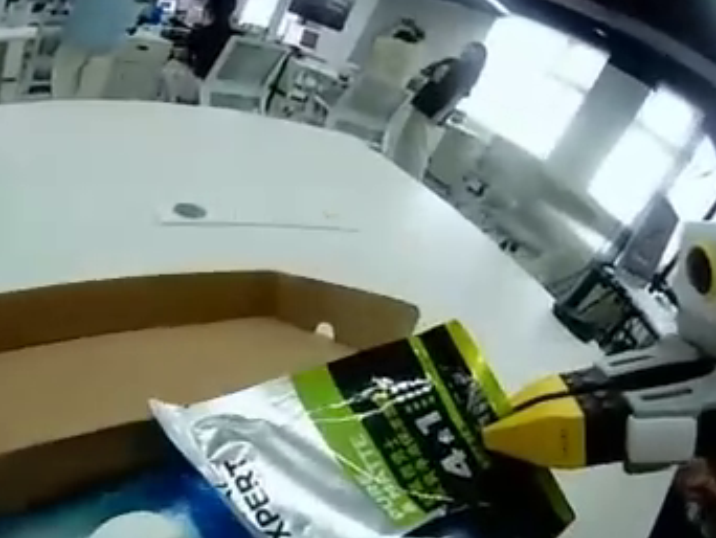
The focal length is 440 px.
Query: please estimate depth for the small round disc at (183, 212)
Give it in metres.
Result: 0.498 metres
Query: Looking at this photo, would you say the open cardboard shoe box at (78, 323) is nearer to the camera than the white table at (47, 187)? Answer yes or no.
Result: yes
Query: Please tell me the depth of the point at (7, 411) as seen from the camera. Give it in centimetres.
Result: 14.2 centimetres
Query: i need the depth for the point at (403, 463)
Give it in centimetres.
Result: 15.6 centimetres
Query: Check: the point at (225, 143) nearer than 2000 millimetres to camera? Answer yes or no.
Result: yes
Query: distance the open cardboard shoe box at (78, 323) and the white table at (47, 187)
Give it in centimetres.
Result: 30.0 centimetres
